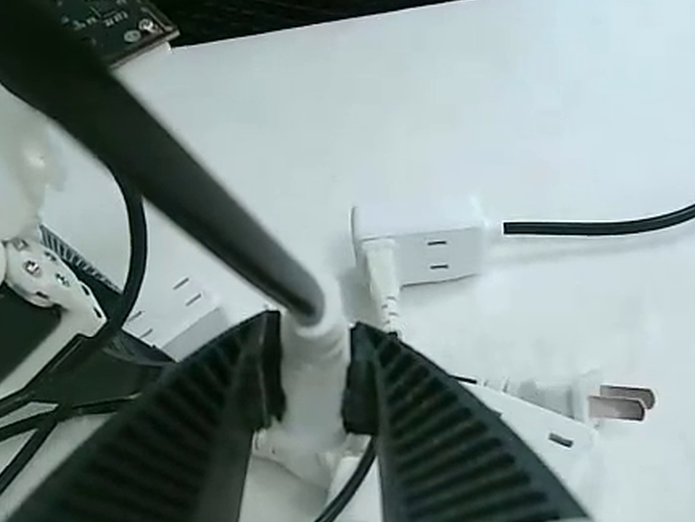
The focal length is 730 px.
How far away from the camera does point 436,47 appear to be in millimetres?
395

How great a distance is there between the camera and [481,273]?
0.943 feet

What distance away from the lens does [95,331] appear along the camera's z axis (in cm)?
23.5

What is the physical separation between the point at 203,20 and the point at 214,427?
610mm

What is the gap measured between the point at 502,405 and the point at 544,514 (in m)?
0.133

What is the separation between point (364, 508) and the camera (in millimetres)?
208

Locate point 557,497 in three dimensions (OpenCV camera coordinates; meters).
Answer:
(0.025, 0.028, 0.089)

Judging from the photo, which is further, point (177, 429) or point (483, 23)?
point (483, 23)

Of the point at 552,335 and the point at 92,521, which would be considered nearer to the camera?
the point at 92,521

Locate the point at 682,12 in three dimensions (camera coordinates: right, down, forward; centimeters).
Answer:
(16.5, -12.3, 36.2)

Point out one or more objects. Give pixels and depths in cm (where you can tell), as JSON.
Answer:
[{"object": "loose white plug", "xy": [428, 247], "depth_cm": 27.3}, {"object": "curved black cord", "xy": [652, 223]}]

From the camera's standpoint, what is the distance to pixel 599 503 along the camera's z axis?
221mm

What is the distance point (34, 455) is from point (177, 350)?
0.070 metres

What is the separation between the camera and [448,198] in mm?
276

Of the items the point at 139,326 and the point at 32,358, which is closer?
the point at 32,358

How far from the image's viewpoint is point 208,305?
286 millimetres

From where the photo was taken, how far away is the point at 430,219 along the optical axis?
270 millimetres
